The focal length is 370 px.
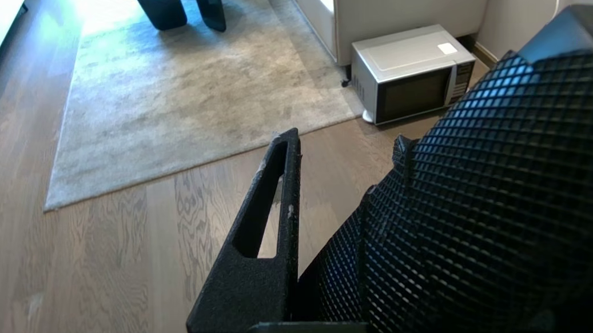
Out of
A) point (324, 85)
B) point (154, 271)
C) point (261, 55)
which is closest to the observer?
point (154, 271)

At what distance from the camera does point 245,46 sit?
247.4 cm

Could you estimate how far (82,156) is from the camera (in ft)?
6.56

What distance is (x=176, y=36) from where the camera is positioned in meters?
2.69

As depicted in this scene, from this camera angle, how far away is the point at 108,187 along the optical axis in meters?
1.83

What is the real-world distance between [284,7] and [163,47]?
0.94 metres

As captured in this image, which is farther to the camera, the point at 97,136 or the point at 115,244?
the point at 97,136

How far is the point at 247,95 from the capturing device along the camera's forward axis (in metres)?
2.14

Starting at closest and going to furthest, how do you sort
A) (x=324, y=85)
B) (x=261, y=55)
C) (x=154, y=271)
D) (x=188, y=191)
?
1. (x=154, y=271)
2. (x=188, y=191)
3. (x=324, y=85)
4. (x=261, y=55)

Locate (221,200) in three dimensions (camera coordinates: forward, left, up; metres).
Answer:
(1.692, 0.346, -0.152)

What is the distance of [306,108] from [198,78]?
0.78 m

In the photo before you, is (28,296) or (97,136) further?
(97,136)

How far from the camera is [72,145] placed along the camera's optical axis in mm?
2066

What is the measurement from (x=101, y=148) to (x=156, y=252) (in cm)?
80.3

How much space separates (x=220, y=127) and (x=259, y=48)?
0.75 metres

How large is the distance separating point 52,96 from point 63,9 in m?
1.33

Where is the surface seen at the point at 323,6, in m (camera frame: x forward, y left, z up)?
(1.802, -0.136, 0.804)

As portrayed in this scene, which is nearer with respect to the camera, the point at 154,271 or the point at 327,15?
the point at 154,271

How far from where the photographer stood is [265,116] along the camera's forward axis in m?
2.00

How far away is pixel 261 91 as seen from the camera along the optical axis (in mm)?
2137

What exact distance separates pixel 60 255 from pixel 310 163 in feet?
3.82

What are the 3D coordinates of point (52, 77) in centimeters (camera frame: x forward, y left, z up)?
(254.8, 167.4, 61.0)

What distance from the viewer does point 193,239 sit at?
5.195 ft
